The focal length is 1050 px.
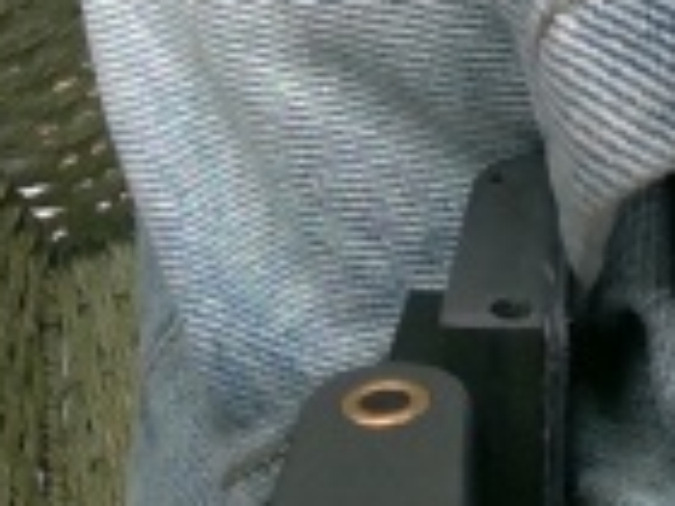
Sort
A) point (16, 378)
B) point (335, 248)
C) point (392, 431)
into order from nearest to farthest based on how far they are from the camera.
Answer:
point (392, 431) < point (335, 248) < point (16, 378)

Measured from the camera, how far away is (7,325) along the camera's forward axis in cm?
33.8

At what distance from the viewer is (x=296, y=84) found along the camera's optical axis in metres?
0.101

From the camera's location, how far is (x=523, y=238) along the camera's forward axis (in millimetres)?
85

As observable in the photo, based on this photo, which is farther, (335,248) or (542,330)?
(335,248)

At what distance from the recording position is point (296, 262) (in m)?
0.106

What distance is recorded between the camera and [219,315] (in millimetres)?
106

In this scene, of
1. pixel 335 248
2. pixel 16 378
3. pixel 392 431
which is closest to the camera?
pixel 392 431

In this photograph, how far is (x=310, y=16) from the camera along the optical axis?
98 mm

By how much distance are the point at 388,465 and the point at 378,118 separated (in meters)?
0.042

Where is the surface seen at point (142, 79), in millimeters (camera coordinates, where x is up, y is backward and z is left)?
(18, -112, 19)

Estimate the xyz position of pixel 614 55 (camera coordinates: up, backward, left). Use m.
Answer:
(0.014, -0.074, -0.020)

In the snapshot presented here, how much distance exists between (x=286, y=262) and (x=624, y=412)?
0.120 feet

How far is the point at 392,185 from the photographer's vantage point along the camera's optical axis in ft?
0.329

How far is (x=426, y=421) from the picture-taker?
70 millimetres

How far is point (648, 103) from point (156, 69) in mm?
56

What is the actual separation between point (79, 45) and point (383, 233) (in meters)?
0.259

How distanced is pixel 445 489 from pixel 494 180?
39mm

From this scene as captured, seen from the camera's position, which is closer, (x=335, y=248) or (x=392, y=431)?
(x=392, y=431)

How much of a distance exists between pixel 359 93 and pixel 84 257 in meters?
0.303

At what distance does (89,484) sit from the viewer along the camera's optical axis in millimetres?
324

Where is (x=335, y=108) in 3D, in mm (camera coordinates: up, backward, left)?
(14, -101, 0)
